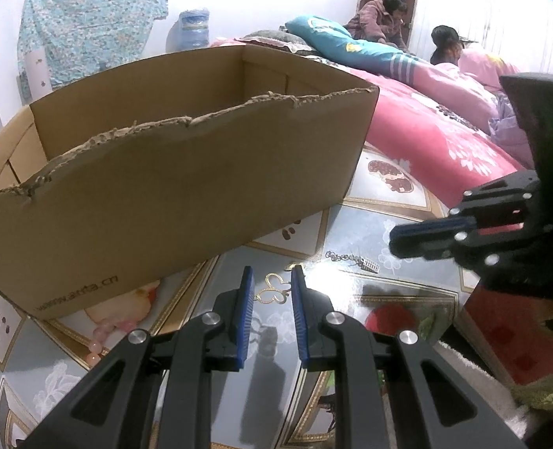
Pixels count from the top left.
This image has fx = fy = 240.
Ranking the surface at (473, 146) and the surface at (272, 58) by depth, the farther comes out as the surface at (473, 146).
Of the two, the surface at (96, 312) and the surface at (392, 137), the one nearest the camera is the surface at (96, 312).
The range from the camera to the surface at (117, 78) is 198 millimetres.
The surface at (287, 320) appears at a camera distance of 144 millimetres.
